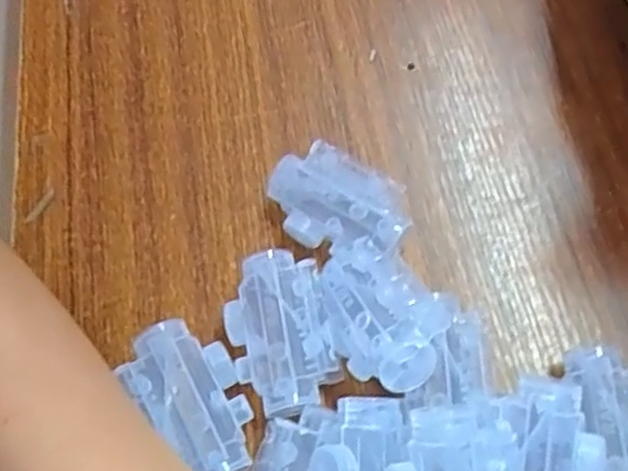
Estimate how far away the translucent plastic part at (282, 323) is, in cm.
31.4
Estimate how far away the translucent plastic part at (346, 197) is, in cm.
34.2
